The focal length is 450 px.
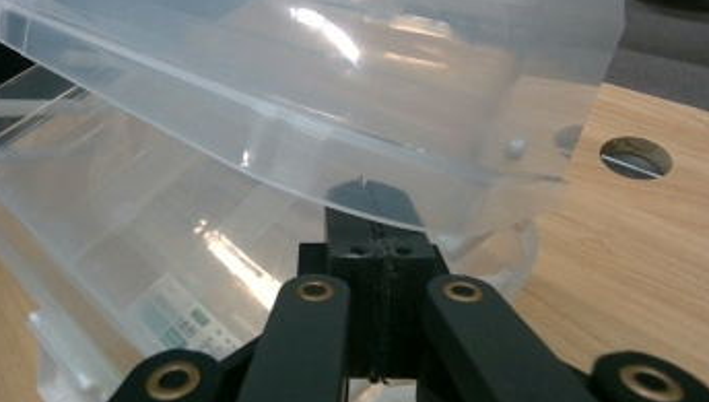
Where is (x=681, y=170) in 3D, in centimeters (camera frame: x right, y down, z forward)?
(24.9, -2.4, 35.8)

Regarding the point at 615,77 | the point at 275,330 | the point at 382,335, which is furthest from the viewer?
the point at 615,77

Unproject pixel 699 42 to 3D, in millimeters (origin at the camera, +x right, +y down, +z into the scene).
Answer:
(1033, -478, 1399)

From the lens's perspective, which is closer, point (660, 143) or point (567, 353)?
point (567, 353)

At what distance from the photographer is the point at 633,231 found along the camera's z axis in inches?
12.86

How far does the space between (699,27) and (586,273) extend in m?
1.57

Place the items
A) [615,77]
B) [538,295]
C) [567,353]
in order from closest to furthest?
[567,353] → [538,295] → [615,77]

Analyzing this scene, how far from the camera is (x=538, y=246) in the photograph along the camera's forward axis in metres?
0.33

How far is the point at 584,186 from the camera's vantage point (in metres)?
0.36

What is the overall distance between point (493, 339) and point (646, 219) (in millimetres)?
328

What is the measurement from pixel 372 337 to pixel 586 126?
383 millimetres

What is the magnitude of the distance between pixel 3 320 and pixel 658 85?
154.0cm

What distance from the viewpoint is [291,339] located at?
62mm

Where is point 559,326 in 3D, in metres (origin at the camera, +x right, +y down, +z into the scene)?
(0.127, 0.078, 0.288)

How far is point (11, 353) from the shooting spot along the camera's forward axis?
0.31 meters

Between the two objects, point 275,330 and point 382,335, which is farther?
point 382,335

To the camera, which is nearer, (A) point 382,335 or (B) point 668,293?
(A) point 382,335

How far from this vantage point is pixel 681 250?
313 mm

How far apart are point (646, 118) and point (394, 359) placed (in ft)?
1.34

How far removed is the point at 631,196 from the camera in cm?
34.7

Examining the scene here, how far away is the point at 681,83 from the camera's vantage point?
50.77 inches

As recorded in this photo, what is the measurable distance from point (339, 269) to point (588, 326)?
258 mm

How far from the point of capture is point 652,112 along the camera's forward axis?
0.40 metres
